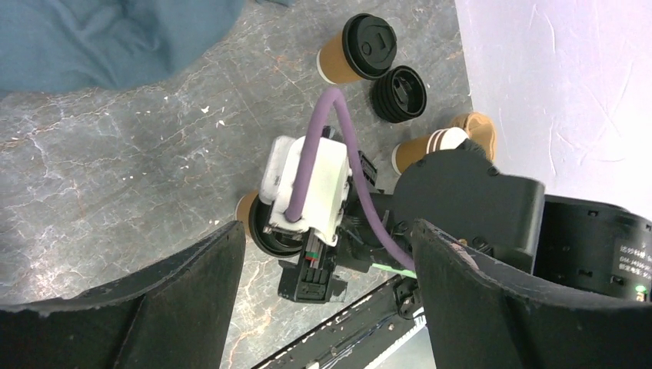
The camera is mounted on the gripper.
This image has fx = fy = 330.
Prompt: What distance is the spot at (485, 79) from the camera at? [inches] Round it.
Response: around 30 in

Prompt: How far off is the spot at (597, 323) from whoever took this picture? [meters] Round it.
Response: around 0.05 m

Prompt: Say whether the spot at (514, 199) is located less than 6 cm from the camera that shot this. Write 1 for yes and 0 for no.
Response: 0

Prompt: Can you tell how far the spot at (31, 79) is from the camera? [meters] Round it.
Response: around 0.30 m

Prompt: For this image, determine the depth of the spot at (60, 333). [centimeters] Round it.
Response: around 5 cm

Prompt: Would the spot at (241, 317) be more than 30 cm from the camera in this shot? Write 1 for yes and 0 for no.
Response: 1

